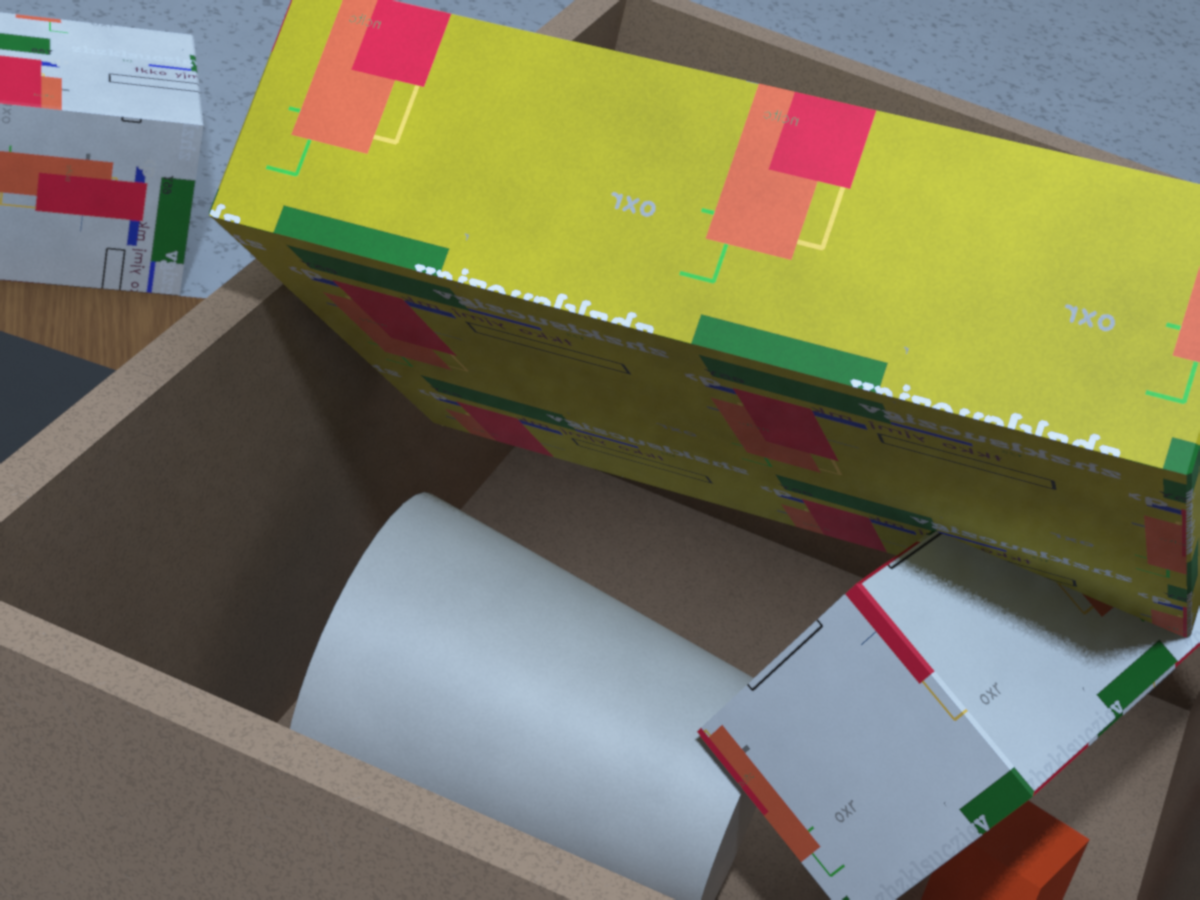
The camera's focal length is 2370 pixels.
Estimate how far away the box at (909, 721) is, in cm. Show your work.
True size: about 9.0 cm
Endpoints: (782, 837), (1060, 585)
Apparent size = sqrt((1060 - 782)^2 + (837 - 585)^2) = 375 px
Depth = focal length * true size / apparent size = 2370 * 9.0 / 375 = 56.9 cm
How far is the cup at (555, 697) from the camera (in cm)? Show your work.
True size: about 10.7 cm
Endpoints: (337, 601), (732, 776)
Apparent size = sqrt((732 - 337)^2 + (776 - 601)^2) = 432 px
Depth = focal length * true size / apparent size = 2370 * 10.7 / 432 = 58.7 cm
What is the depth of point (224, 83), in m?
0.997
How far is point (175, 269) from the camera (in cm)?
84.1
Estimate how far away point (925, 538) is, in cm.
54.9
